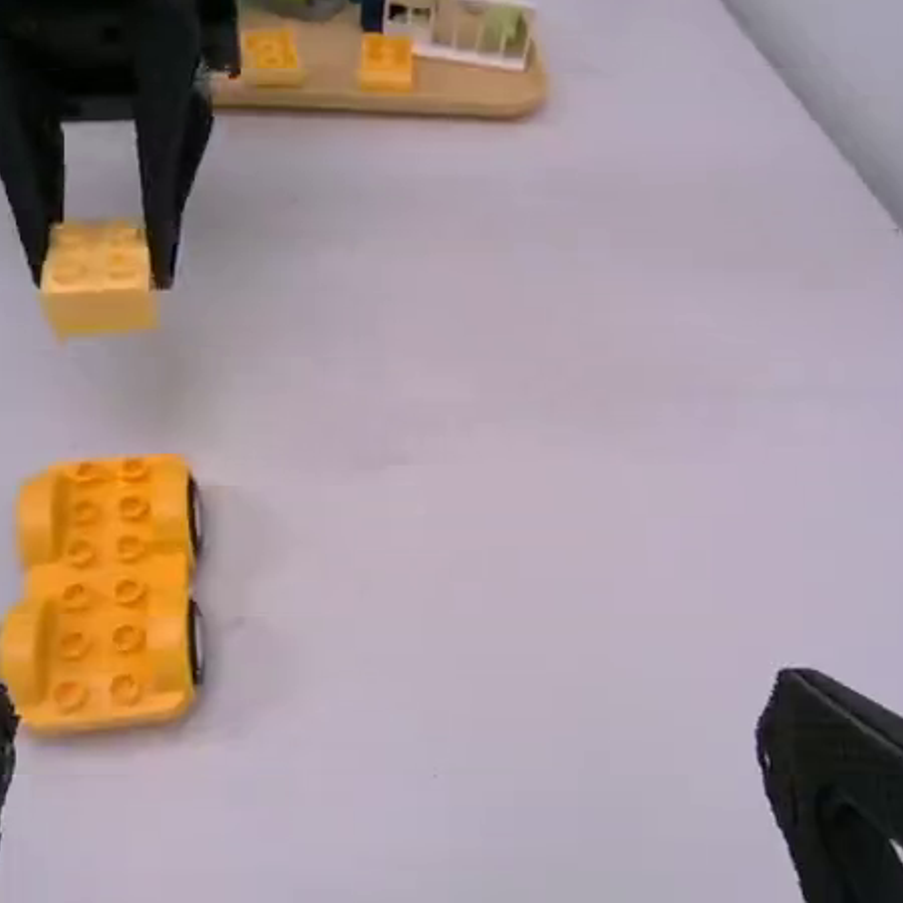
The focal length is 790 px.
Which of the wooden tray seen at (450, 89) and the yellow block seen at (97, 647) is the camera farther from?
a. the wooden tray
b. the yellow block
a.

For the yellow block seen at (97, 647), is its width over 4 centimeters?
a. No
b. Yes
b.

